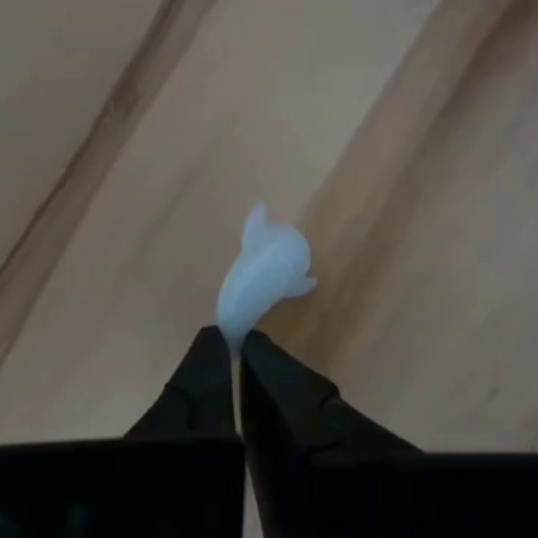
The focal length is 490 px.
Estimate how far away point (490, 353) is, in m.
0.12
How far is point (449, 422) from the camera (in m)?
0.12
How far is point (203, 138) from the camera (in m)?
0.11
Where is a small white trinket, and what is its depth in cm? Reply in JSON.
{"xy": [262, 281], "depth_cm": 11.3}
